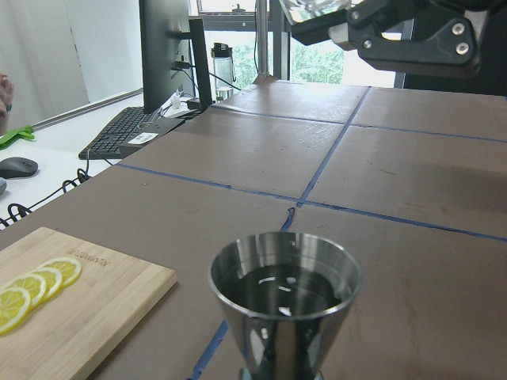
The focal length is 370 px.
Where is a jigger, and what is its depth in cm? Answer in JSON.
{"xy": [286, 286], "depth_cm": 17.8}
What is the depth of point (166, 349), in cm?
37.1
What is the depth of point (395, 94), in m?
1.153
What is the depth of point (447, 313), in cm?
40.2
